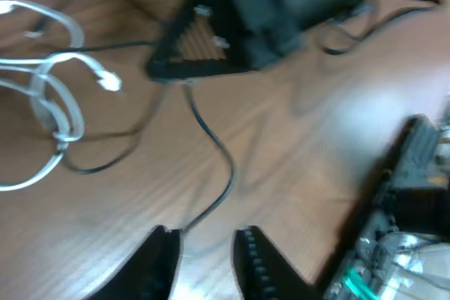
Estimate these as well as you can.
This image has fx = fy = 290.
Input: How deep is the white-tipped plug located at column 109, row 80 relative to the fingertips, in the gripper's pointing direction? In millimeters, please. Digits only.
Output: 218
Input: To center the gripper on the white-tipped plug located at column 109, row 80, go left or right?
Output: left
